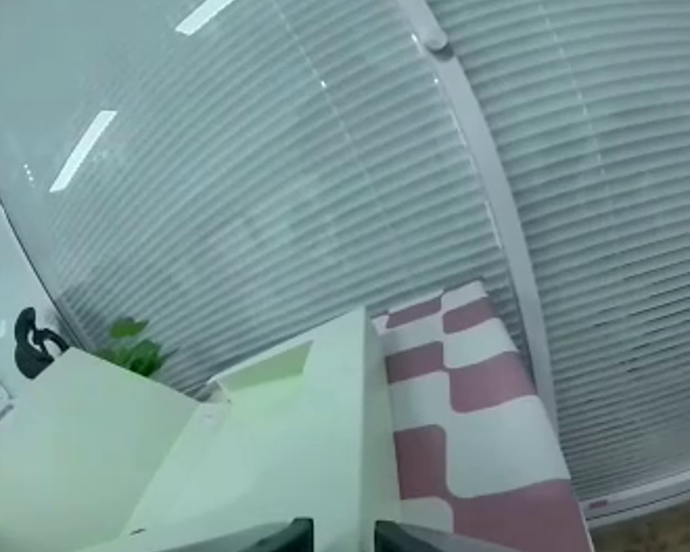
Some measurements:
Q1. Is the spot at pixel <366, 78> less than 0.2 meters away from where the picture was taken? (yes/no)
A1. no

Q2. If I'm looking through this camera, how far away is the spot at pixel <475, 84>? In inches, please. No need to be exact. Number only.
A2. 17

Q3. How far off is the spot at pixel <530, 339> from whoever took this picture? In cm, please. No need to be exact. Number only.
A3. 48

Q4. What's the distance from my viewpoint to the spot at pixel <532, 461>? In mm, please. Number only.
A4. 139

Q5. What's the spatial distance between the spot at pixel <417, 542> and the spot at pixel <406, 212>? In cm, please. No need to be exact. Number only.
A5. 48

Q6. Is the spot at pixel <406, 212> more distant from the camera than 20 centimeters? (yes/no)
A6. yes

